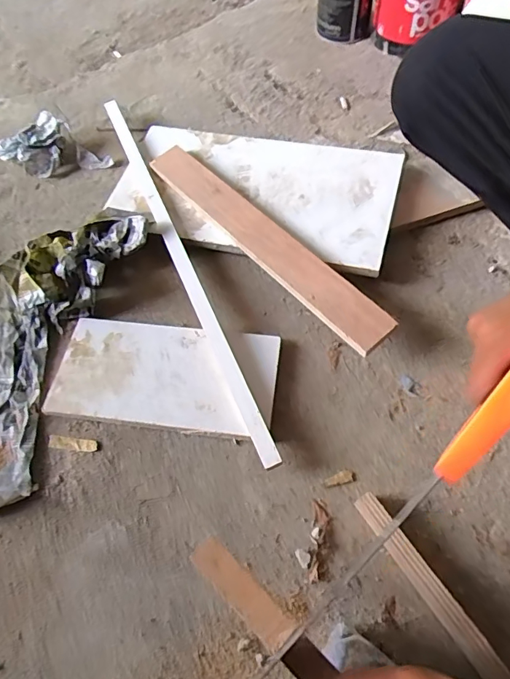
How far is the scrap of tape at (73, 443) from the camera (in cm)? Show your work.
Endpoints: (48, 441), (98, 447)
Real size ~ 6.1 cm
Size in pixels = sqrt((98 - 48)**2 + (447 - 441)**2) = 50 px
Focal length ~ 460 px
Depth = focal length * real size / size in pixels = 460 * 6.1 / 50 = 56.1 cm
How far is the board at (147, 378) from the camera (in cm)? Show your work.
Endpoints: (58, 367), (275, 388)
Real size ~ 27.0 cm
Size in pixels = sqrt((275 - 58)**2 + (388 - 367)**2) = 218 px
Depth = focal length * real size / size in pixels = 460 * 27.0 / 218 = 57.0 cm
